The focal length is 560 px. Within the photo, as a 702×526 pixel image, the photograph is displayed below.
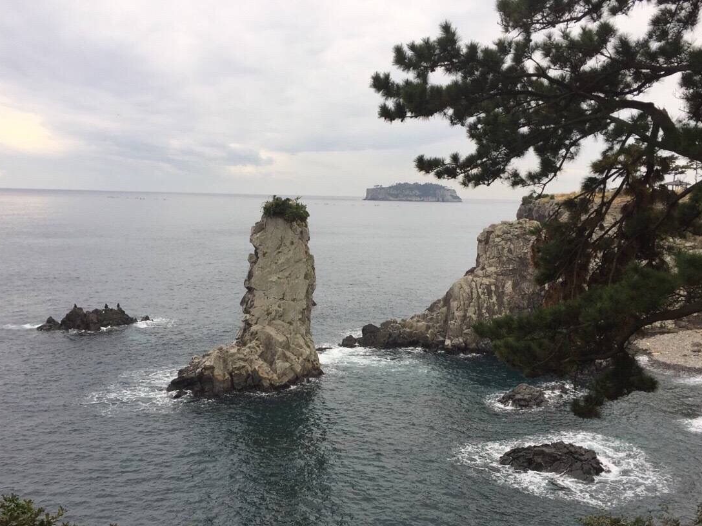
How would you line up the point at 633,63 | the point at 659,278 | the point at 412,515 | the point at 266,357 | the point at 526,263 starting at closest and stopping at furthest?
the point at 659,278
the point at 633,63
the point at 412,515
the point at 266,357
the point at 526,263

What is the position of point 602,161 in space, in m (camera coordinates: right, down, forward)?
(6.67, -2.70, 14.68)

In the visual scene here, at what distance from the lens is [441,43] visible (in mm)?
16283

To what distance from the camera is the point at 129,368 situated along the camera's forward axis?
59936 millimetres

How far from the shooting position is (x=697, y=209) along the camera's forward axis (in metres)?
16.5

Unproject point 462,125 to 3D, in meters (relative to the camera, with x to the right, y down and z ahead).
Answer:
(3.66, -4.51, 18.15)

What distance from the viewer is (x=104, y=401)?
50418 millimetres

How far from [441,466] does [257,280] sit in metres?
30.1

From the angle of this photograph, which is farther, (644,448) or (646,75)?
(644,448)

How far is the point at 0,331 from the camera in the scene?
2851 inches

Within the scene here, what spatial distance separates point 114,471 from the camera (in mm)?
38158

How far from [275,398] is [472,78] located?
41.8 metres

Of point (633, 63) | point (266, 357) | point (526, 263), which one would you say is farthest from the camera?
point (526, 263)

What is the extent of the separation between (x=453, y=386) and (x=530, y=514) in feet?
75.3

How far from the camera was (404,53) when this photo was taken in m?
16.8

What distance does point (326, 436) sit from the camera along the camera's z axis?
44.5 metres

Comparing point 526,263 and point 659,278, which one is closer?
point 659,278

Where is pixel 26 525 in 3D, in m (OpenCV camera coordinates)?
(-8.00, 6.46, 13.78)

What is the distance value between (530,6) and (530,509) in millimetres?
29128

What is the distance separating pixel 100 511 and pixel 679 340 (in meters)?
64.1

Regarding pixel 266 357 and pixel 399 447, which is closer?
pixel 399 447

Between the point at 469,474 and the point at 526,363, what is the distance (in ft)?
84.4

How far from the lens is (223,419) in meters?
47.1
